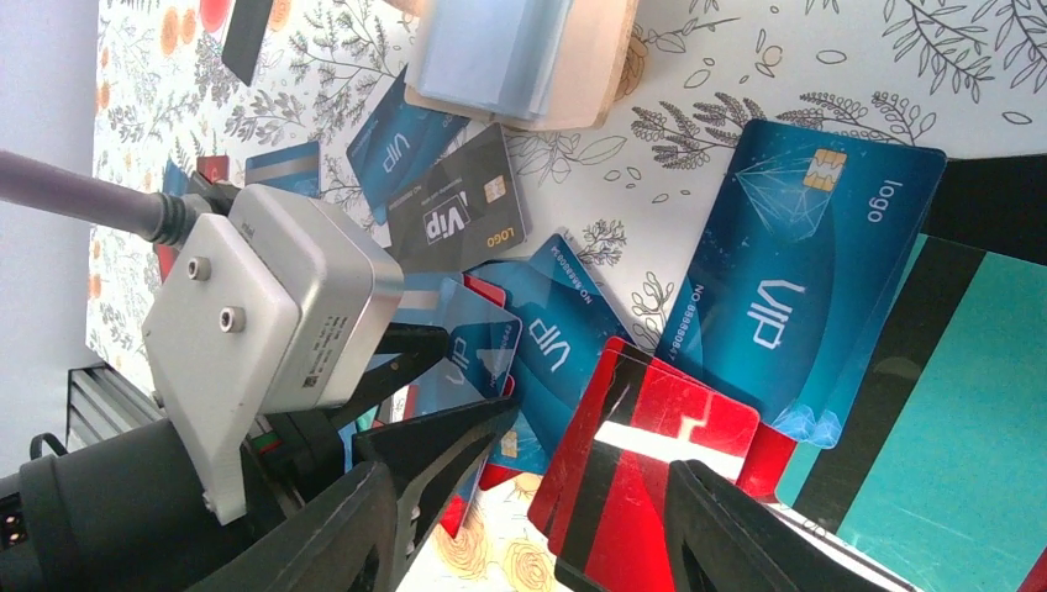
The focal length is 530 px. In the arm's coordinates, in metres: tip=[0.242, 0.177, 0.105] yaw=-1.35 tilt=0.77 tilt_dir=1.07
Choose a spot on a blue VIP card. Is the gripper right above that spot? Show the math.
Blue VIP card: at (822, 200)
Spot straight below the gripper: (708, 413)
Offset right in the picture ≈ 0.033 m
Offset up in the picture ≈ 0.063 m
Picture right, in the arm's axes = (cos(yaw), sin(yaw)) = (cos(-1.35), sin(-1.35)) = (0.219, -0.976)
Picture up, in the arm's axes = (-sin(yaw), cos(yaw)) = (0.976, 0.219)
Move = offset right × picture right + offset up × picture up = 0.033 × (0.219, -0.976) + 0.063 × (0.976, 0.219) = (0.069, -0.018) m
New position = tip + move = (0.242, 0.177) + (0.069, -0.018) = (0.311, 0.159) m
Distance to move = √(0.069² + (-0.018)²) = 0.071 m
Lined up (within 0.02 m)? 0.071 ≥ 0.02, so no
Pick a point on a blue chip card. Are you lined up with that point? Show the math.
Blue chip card: at (554, 299)
Spot straight below the gripper: (708, 413)
Offset right in the picture ≈ -0.059 m
Offset up in the picture ≈ 0.038 m
Picture right, in the arm's axes = (cos(yaw), sin(yaw)) = (cos(-1.35), sin(-1.35)) = (0.219, -0.976)
Picture up, in the arm's axes = (-sin(yaw), cos(yaw)) = (0.976, 0.219)
Move = offset right × picture right + offset up × picture up = -0.059 × (0.219, -0.976) + 0.038 × (0.976, 0.219) = (0.024, 0.066) m
New position = tip + move = (0.242, 0.177) + (0.024, 0.066) = (0.266, 0.243) m
Distance to move = √(0.024² + 0.066²) = 0.070 m
Lined up (within 0.02 m)? 0.070 ≥ 0.02, so no
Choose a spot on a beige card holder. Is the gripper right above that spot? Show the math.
Beige card holder: at (590, 36)
Spot straight below the gripper: (708, 413)
Offset right in the picture ≈ -0.030 m
Offset up in the picture ≈ 0.125 m
Picture right, in the arm's axes = (cos(yaw), sin(yaw)) = (cos(-1.35), sin(-1.35)) = (0.219, -0.976)
Picture up, in the arm's axes = (-sin(yaw), cos(yaw)) = (0.976, 0.219)
Move = offset right × picture right + offset up × picture up = -0.030 × (0.219, -0.976) + 0.125 × (0.976, 0.219) = (0.115, 0.057) m
New position = tip + move = (0.242, 0.177) + (0.115, 0.057) = (0.357, 0.234) m
Distance to move = √(0.115² + 0.057²) = 0.128 m
Lined up (within 0.02 m)? 0.128 ≥ 0.02, so no
